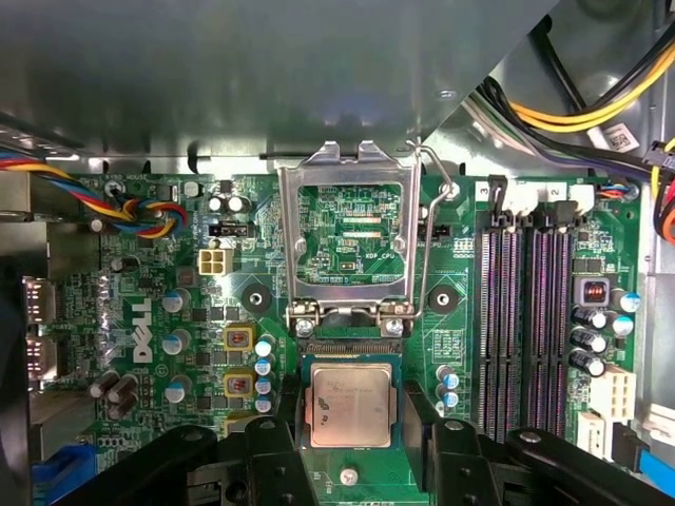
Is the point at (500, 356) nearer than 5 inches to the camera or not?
No.
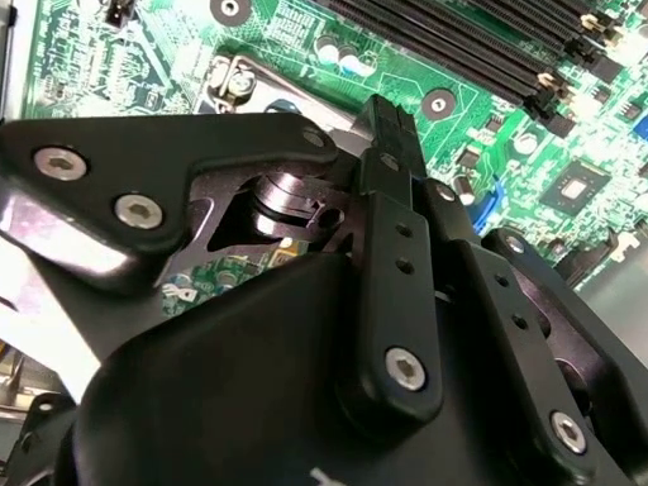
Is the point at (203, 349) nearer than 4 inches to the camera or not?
Yes.
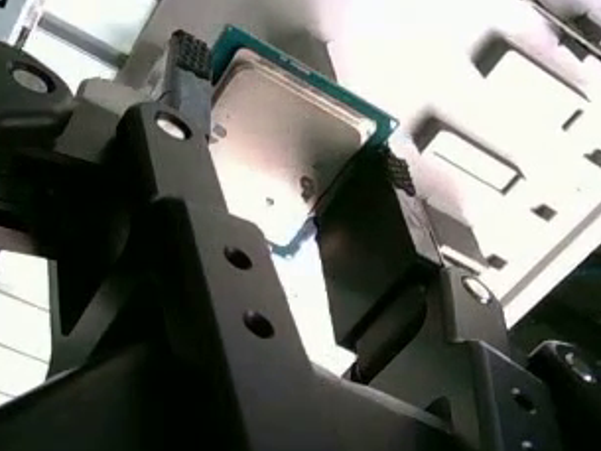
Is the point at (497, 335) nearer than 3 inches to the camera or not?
No.
